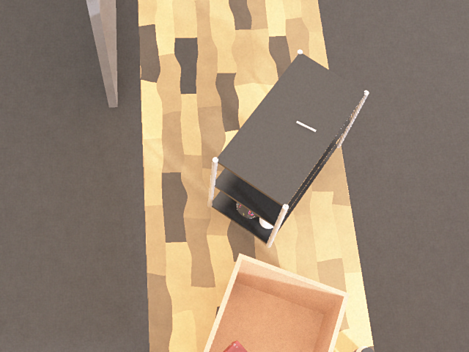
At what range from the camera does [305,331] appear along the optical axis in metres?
1.600

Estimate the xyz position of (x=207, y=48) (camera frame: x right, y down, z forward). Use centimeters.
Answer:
(-8.1, -37.6, 189.8)

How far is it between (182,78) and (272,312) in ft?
2.338

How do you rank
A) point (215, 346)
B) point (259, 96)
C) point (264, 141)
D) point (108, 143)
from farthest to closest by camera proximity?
point (108, 143), point (259, 96), point (215, 346), point (264, 141)

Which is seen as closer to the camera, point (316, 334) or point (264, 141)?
point (264, 141)

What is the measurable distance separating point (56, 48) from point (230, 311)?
61.01 inches

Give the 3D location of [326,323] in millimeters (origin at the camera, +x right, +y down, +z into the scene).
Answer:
(220, 351, 1533)

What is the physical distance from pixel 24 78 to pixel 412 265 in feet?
5.558

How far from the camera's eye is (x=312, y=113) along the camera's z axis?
4.919 feet

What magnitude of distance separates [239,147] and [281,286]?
34.9cm

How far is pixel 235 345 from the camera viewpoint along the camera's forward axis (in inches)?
56.37

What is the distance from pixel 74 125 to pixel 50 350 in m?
0.866

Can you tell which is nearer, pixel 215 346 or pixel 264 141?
pixel 264 141

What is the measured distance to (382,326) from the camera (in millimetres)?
2323

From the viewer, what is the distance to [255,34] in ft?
6.336

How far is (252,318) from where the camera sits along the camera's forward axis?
160.2cm

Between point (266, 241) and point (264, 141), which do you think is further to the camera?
point (266, 241)

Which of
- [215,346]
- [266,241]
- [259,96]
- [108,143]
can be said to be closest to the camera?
[215,346]

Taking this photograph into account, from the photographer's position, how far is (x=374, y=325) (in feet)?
7.619

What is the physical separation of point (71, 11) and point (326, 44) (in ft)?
3.611

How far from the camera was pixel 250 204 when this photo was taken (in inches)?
61.25

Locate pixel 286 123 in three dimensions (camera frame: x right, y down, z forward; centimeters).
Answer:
(11.9, -12.1, 148.3)

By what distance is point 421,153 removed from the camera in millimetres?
2605
